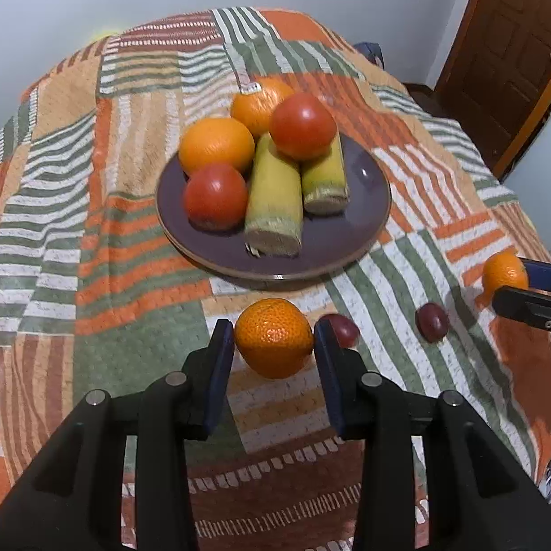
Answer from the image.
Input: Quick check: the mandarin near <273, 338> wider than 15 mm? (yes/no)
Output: Yes.
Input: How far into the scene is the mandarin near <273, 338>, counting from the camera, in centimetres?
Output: Approximately 10.8 cm.
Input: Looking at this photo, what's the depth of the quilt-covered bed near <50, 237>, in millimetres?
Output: Approximately 189 mm.
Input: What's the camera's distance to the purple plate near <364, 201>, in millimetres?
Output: Approximately 213 mm.
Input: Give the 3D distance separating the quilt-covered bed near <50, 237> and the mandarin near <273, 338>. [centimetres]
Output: Approximately 22.6 cm.
